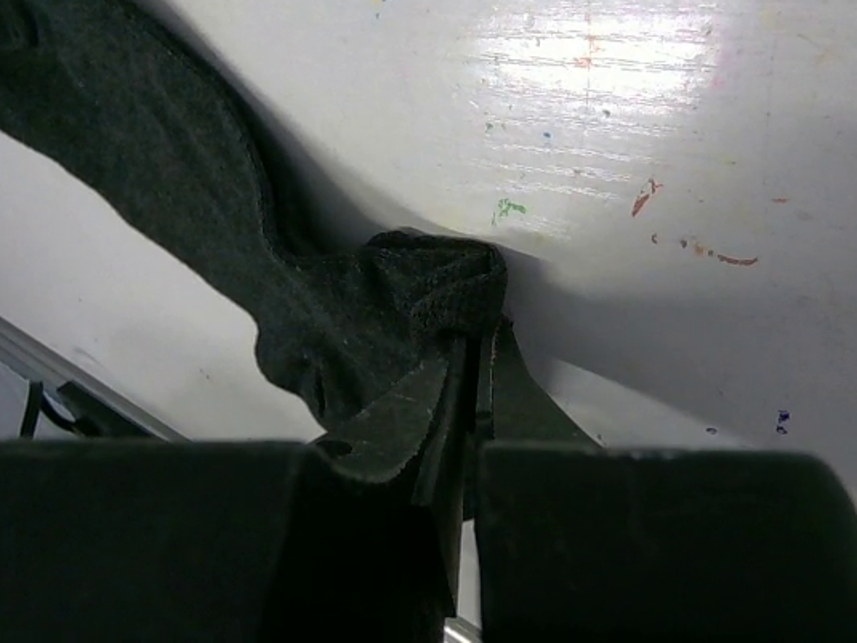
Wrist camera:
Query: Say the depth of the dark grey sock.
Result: 20 cm.
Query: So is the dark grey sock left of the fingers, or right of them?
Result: Left.
